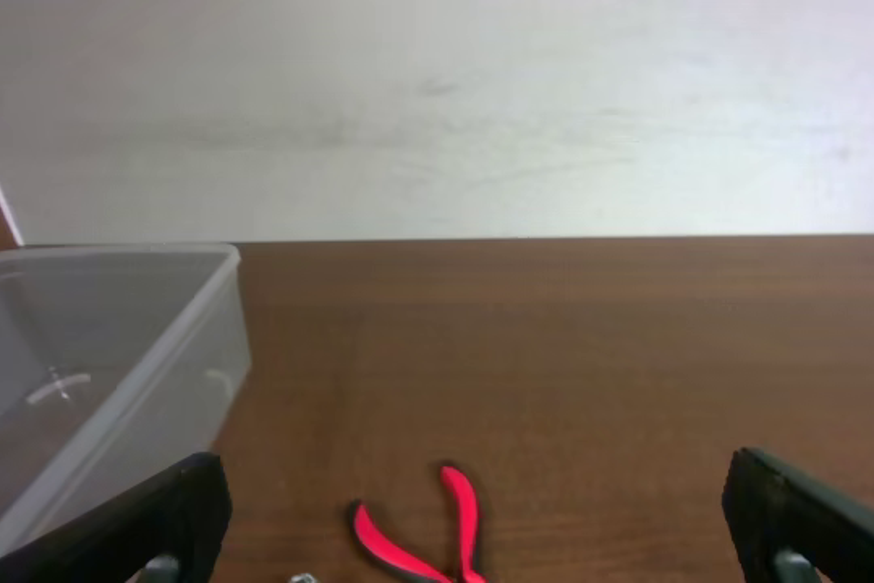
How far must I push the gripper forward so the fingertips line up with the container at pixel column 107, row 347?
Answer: 277mm from the fingertips.
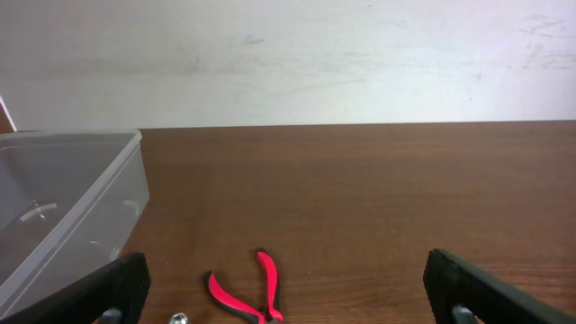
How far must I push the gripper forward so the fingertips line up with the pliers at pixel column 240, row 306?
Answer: 101mm from the fingertips.
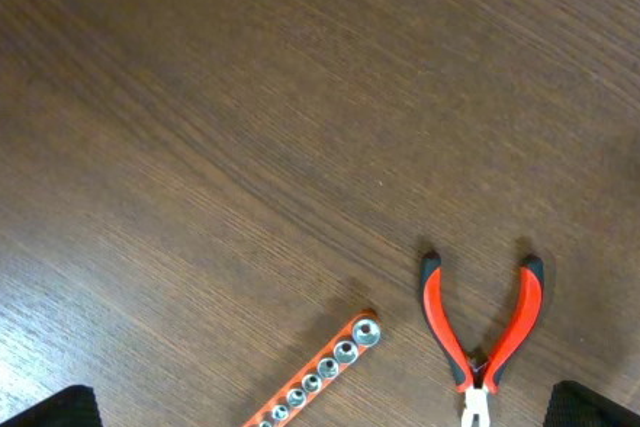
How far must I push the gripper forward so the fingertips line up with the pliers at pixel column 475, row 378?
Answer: 142mm from the fingertips.
